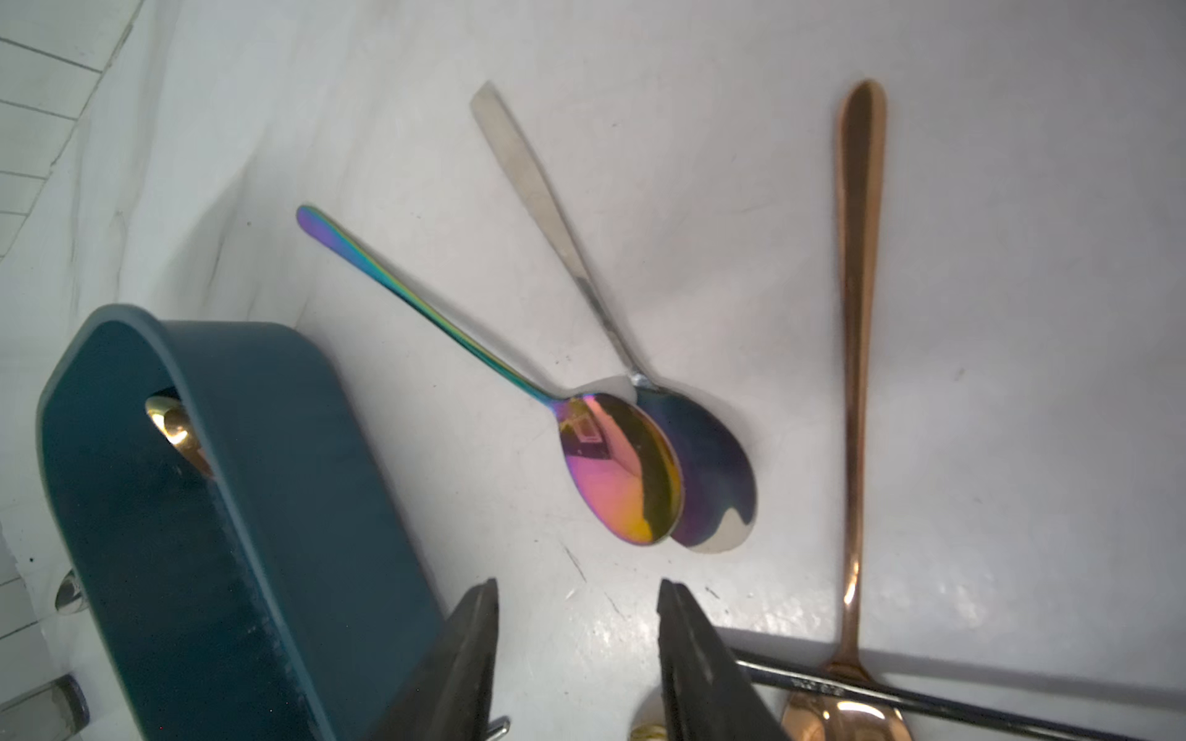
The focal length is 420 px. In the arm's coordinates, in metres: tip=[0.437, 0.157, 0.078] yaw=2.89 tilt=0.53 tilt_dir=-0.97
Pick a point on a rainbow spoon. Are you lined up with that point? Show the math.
Rainbow spoon: pixel (616, 478)
Spot straight below the gripper: (629, 526)
Offset right in the picture ≈ -0.006 m
Offset up in the picture ≈ 0.014 m
Picture right, in the arm's axes = (cos(yaw), sin(yaw)) = (cos(2.89), sin(2.89)) = (-0.969, 0.249)
Picture up, in the arm's axes = (-sin(yaw), cos(yaw)) = (-0.249, -0.969)
Move = offset right × picture right + offset up × picture up = -0.006 × (-0.969, 0.249) + 0.014 × (-0.249, -0.969) = (0.002, -0.015) m
Goal = tip + move = (0.437, 0.157) + (0.002, -0.015) = (0.439, 0.142) m
Length of the move = √(0.002² + (-0.015)²) = 0.015 m
Lined up (within 0.02 m)? 0.015 < 0.02, so yes
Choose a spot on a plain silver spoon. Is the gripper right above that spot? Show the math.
Plain silver spoon: pixel (712, 487)
Spot straight below the gripper: (629, 526)
Offset right in the picture ≈ 0.023 m
Offset up in the picture ≈ 0.014 m
Picture right, in the arm's axes = (cos(yaw), sin(yaw)) = (cos(2.89), sin(2.89)) = (-0.969, 0.249)
Picture up, in the arm's axes = (-sin(yaw), cos(yaw)) = (-0.249, -0.969)
Move = offset right × picture right + offset up × picture up = 0.023 × (-0.969, 0.249) + 0.014 × (-0.249, -0.969) = (-0.026, -0.008) m
Goal = tip + move = (0.437, 0.157) + (-0.026, -0.008) = (0.411, 0.149) m
Length of the move = √((-0.026)² + (-0.008)²) = 0.027 m
Lined up (within 0.02 m)? 0.027 ≥ 0.02, so no
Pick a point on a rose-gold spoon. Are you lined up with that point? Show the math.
Rose-gold spoon: pixel (857, 320)
Spot straight below the gripper: (629, 526)
Offset right in the picture ≈ 0.059 m
Offset up in the picture ≈ 0.062 m
Picture right, in the arm's axes = (cos(yaw), sin(yaw)) = (cos(2.89), sin(2.89)) = (-0.969, 0.249)
Picture up, in the arm's axes = (-sin(yaw), cos(yaw)) = (-0.249, -0.969)
Move = offset right × picture right + offset up × picture up = 0.059 × (-0.969, 0.249) + 0.062 × (-0.249, -0.969) = (-0.073, -0.045) m
Goal = tip + move = (0.437, 0.157) + (-0.073, -0.045) = (0.364, 0.112) m
Length of the move = √((-0.073)² + (-0.045)²) = 0.086 m
Lined up (within 0.02 m)? 0.086 ≥ 0.02, so no
